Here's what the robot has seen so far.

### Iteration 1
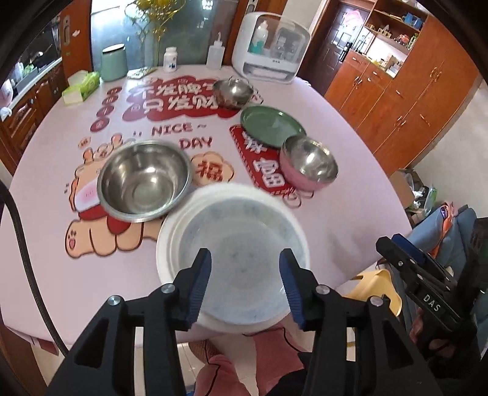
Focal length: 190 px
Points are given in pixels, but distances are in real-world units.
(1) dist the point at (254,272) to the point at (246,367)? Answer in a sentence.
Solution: It comes to 89 centimeters.
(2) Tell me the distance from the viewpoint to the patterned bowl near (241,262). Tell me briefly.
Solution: Roughly 27 centimeters.
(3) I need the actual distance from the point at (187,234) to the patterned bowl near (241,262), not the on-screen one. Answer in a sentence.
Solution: I get 9 centimeters.

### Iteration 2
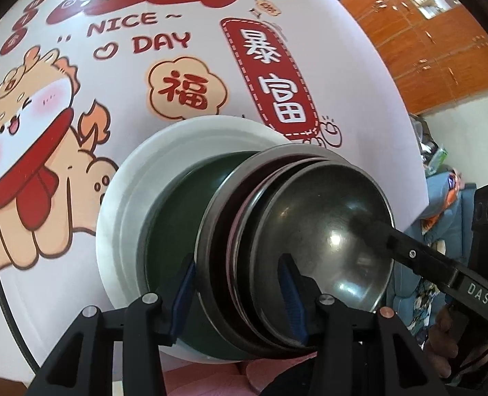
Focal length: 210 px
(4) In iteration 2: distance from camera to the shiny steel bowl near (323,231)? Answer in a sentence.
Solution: I'd estimate 13 centimeters.
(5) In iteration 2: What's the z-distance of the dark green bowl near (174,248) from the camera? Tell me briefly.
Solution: 14 centimeters.
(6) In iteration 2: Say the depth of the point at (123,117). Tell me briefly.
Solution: Approximately 16 centimeters.
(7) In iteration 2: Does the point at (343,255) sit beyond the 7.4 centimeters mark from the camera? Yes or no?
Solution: yes
